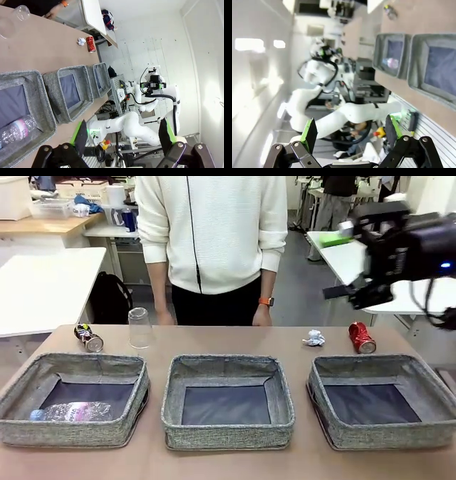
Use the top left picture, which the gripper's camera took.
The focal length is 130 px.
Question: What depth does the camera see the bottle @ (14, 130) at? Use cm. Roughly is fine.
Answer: 28 cm

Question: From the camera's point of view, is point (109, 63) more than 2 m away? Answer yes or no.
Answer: yes

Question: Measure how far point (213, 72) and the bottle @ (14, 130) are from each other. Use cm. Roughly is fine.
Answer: 297 cm

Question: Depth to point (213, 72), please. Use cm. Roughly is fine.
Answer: 214 cm

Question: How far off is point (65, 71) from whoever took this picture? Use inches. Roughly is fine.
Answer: 26 in

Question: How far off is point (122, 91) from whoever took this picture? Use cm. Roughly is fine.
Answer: 216 cm

